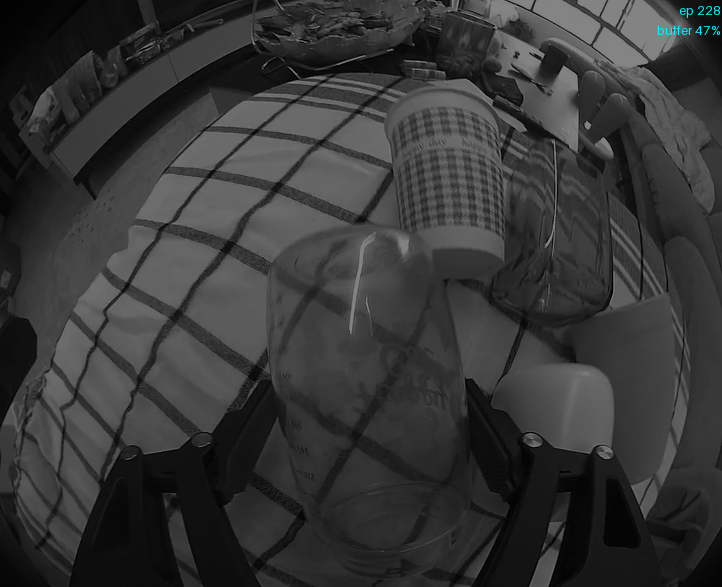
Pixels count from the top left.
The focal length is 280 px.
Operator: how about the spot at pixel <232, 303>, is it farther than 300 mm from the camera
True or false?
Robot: false
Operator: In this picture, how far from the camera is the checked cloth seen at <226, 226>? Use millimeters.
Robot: 153 mm
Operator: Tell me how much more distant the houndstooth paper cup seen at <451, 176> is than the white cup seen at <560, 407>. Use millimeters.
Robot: 26 mm
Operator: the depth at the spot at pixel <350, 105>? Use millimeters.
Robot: 193 mm
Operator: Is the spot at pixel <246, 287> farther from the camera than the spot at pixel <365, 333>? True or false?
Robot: true
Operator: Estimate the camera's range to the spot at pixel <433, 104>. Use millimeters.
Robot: 110 mm
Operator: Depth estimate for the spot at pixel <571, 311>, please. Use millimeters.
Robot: 117 mm
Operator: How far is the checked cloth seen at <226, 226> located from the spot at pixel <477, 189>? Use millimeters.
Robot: 144 mm
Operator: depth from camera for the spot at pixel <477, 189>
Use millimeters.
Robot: 107 mm
